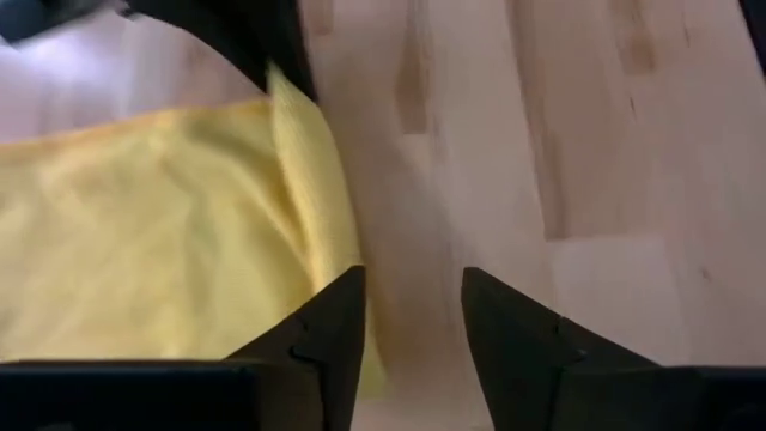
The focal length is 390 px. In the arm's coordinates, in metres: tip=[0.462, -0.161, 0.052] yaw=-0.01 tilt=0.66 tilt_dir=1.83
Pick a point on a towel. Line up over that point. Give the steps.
Towel: pixel (145, 228)
Going straight down, the gripper lands at: (439, 301)
Gap right in the picture ≈ -0.152 m
Gap up in the picture ≈ 0.040 m
Picture right, in the arm's axes = (cos(yaw), sin(yaw)) = (cos(-0.01), sin(-0.01)) = (1.000, -0.010)
Picture up, in the arm's axes = (-sin(yaw), cos(yaw)) = (0.010, 1.000)
Move = gap right × picture right + gap up × picture up = -0.152 × (1.000, -0.010) + 0.040 × (0.010, 1.000) = (-0.152, 0.042) m
Goal = tip + move = (0.462, -0.161) + (-0.152, 0.042) = (0.310, -0.119) m
Distance to move = √((-0.152)² + 0.042²) = 0.158 m
Lined up to begin with (within 0.02 m)? 0.158 ≥ 0.02, so no
